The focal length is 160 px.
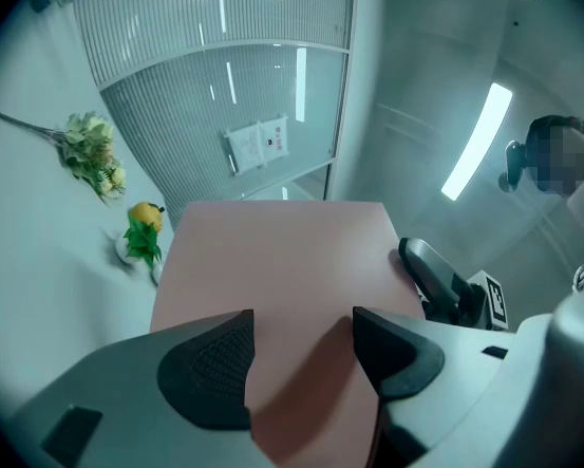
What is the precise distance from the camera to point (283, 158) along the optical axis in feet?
4.404

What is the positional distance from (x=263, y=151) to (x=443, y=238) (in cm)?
278.0

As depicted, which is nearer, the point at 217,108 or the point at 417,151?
the point at 217,108

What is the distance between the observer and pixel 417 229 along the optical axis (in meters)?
2.201

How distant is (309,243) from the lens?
0.117 meters

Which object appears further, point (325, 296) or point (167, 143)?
point (167, 143)

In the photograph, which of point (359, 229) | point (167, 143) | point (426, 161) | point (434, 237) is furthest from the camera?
point (434, 237)

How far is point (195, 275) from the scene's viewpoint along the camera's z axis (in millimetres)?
107

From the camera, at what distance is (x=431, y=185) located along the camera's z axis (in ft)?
5.574

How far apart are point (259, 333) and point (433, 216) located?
2.822 meters

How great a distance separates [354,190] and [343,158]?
87.4 cm

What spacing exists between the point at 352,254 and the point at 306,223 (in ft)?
0.139

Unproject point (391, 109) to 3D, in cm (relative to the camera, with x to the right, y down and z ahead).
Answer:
(111.7, -144.8, 134.9)

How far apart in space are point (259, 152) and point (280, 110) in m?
0.356

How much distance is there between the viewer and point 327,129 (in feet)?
4.548

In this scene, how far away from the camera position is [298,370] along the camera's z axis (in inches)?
3.07

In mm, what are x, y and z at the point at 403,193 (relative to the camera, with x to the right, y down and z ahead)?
(1745, -633, 2117)

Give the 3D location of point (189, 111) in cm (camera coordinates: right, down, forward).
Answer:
(-59.0, -68.2, 68.8)

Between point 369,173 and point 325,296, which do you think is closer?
point 325,296

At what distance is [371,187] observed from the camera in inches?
100.36

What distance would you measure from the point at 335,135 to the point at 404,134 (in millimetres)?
990

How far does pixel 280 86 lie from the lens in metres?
0.862

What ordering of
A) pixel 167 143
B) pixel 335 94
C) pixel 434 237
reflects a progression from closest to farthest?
pixel 167 143 < pixel 335 94 < pixel 434 237
